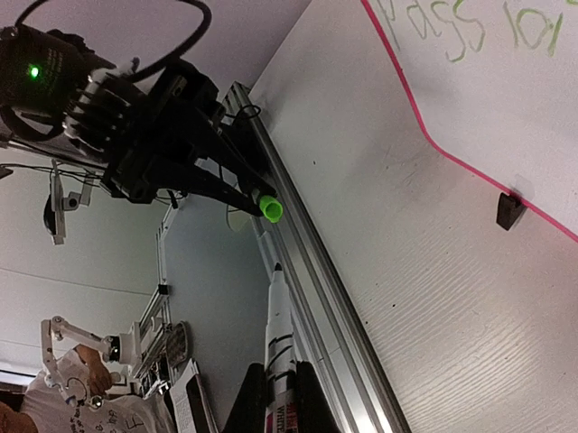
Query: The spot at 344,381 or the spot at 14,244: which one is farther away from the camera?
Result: the spot at 14,244
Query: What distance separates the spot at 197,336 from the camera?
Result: 595mm
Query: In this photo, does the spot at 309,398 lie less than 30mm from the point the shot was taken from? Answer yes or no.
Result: no
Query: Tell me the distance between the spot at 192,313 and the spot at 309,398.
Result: 616mm
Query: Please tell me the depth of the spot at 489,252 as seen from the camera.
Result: 217mm
